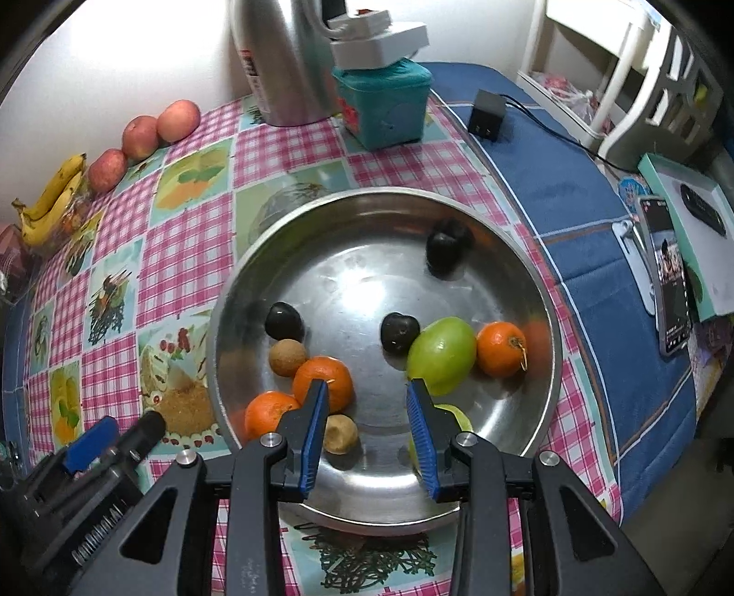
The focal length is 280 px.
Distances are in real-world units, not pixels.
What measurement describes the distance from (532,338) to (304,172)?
9.87 inches

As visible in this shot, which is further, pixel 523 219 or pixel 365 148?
pixel 365 148

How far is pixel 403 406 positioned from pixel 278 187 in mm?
226

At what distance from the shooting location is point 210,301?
0.214m

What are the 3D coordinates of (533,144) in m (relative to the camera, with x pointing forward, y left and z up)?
(0.272, -0.207, 0.197)

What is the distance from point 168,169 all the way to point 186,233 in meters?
0.151

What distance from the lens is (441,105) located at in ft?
0.993

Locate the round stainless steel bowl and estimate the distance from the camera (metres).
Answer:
[549, 320], 0.159 metres

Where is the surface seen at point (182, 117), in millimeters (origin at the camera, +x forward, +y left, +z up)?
(290, 271, 275)

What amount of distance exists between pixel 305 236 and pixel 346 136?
0.504 feet

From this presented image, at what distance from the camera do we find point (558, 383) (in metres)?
0.144

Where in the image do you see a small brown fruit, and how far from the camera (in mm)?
[340,433], 153 mm

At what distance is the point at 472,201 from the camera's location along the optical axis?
0.776 feet

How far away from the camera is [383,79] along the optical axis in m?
0.190

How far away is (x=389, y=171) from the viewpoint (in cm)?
25.4

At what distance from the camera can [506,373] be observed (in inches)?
6.25

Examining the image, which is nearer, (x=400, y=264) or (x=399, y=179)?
(x=400, y=264)

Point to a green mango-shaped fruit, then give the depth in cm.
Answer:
(442, 348), 15.5 cm

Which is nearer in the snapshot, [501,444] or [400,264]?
[501,444]

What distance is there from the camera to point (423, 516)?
0.407 ft
